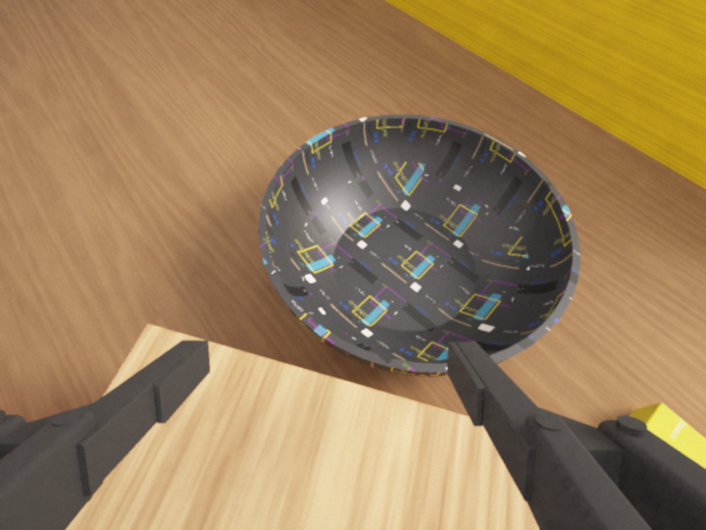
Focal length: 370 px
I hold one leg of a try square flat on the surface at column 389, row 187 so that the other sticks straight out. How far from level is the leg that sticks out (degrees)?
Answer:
50
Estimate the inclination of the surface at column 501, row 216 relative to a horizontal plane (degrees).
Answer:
48
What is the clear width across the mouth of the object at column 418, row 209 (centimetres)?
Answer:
18.4
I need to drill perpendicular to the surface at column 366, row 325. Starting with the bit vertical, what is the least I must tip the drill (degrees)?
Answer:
35
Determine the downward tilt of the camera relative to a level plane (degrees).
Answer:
58
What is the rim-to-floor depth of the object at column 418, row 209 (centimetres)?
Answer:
5.7
